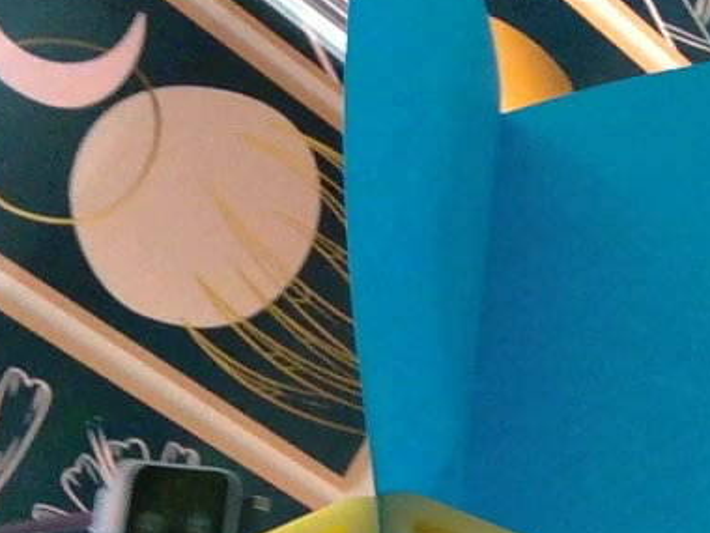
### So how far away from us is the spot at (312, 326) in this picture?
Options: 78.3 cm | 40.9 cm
78.3 cm

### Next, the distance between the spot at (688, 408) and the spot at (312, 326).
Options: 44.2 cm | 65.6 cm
65.6 cm

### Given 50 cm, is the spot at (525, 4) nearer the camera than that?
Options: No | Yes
No

